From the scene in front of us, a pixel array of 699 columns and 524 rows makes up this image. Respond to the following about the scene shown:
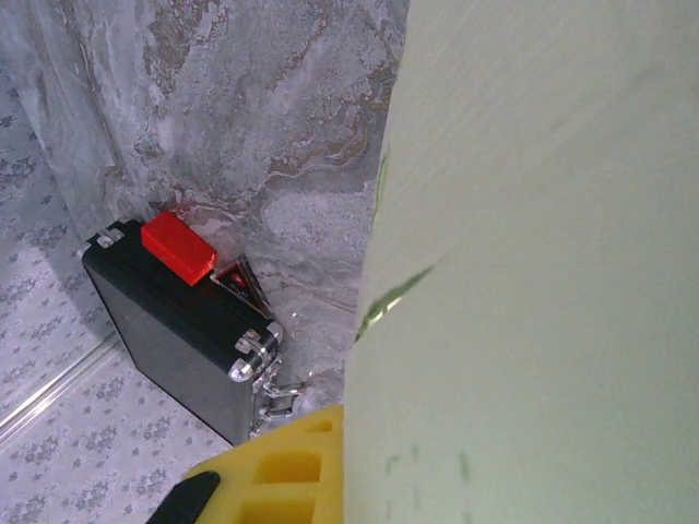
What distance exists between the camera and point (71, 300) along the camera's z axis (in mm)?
668

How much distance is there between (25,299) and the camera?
1.918 feet

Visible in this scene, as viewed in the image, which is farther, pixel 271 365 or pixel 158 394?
pixel 158 394

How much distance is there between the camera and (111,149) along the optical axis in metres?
0.366

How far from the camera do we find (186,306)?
0.378m

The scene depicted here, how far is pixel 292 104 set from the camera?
220mm

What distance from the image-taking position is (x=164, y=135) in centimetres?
30.7

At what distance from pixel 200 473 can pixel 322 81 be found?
0.181 meters

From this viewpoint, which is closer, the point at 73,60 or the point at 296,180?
the point at 296,180

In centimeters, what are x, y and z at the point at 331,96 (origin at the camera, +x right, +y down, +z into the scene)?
(-0.9, -7.9, 20.3)

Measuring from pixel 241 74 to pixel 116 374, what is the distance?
746 millimetres

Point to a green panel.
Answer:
[546, 274]

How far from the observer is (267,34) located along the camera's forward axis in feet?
0.658

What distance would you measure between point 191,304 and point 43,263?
336mm

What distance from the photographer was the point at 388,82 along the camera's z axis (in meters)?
0.183

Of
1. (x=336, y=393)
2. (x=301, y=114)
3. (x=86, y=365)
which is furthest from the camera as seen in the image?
(x=86, y=365)

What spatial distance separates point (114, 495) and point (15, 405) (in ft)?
0.726

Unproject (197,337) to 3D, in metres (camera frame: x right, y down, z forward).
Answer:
(-0.133, 0.065, 0.369)
